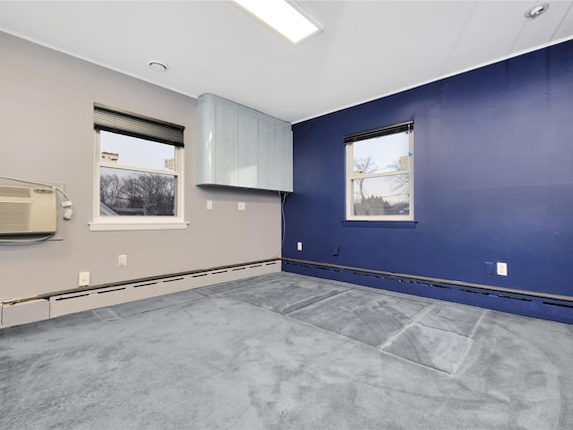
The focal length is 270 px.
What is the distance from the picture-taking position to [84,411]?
51.2 inches

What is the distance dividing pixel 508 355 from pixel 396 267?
5.18 ft

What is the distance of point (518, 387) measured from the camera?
1423 millimetres

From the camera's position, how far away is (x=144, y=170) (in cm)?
315

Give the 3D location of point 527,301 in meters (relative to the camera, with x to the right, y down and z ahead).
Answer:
(2.23, 0.80, 2.42)

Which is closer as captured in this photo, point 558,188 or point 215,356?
point 215,356

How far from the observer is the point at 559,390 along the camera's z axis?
1.39 meters

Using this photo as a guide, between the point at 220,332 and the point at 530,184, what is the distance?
308cm

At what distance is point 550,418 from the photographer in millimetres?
1202

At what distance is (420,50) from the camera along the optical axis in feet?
8.16

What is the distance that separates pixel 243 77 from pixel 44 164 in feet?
6.80

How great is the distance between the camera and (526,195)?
2.47m

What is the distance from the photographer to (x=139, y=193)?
124 inches

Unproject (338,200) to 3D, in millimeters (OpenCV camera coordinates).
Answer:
(776, -209, 3916)

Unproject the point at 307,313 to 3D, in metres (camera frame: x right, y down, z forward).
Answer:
(0.21, 0.95, 2.57)

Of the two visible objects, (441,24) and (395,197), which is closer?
(441,24)

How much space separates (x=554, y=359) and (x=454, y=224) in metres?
1.45

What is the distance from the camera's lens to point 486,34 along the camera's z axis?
7.39 ft

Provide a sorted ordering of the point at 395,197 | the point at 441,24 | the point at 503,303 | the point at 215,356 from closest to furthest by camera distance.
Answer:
the point at 215,356 < the point at 441,24 < the point at 503,303 < the point at 395,197

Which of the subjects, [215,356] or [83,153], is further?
[83,153]

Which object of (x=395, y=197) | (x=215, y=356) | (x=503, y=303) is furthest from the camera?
(x=395, y=197)

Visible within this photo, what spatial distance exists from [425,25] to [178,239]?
3293 mm

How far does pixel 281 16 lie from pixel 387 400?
2613 mm
